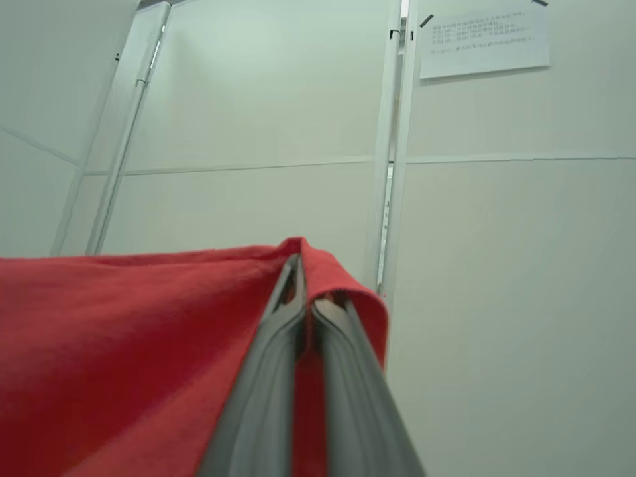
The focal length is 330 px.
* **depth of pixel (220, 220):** 0.947 metres
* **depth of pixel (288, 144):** 0.934 metres
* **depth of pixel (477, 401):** 0.642 metres
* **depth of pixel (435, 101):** 0.829 metres
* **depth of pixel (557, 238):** 0.672 metres
